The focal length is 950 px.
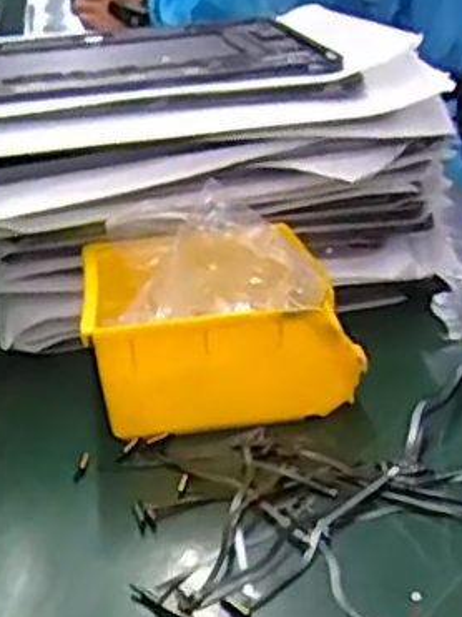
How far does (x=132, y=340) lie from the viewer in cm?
45.9

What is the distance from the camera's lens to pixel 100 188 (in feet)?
1.763

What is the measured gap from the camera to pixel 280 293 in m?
0.515

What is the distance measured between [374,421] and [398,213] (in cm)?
14.1

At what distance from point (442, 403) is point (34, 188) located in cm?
24.7

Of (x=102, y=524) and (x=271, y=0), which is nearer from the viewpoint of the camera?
(x=102, y=524)

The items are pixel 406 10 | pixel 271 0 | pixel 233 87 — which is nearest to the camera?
pixel 233 87

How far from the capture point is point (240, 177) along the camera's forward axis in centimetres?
54.9

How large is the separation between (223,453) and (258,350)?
0.057 metres

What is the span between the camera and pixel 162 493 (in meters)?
0.456

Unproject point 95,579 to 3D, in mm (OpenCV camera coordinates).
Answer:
(-60, 121, 414)

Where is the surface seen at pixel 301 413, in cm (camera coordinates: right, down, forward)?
(3.7, 5.5, 49.7)

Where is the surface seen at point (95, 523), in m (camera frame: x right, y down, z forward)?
(-0.065, 0.103, 0.449)

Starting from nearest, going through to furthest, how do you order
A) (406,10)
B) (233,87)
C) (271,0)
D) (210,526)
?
(210,526), (233,87), (271,0), (406,10)

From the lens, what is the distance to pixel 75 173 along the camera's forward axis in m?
0.530

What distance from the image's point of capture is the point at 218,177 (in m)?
0.546

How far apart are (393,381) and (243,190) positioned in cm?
13.7

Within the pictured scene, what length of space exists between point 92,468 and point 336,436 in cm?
12.6

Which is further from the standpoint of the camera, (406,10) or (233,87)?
(406,10)

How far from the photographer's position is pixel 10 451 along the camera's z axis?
499 millimetres

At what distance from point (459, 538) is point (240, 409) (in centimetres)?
13.0

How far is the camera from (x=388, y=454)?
0.477 m
